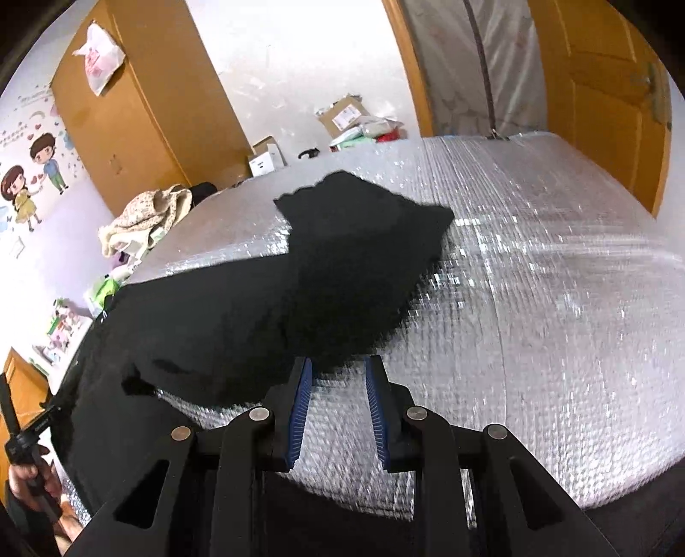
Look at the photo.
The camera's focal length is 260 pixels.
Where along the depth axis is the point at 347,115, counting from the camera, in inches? 39.5 in
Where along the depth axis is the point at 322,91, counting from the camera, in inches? 41.1 in
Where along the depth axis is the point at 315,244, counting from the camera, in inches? 10.0 in
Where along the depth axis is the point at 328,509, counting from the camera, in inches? 4.1 in
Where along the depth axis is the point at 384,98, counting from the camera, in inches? 40.1 in
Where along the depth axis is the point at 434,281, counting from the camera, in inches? 7.6 in
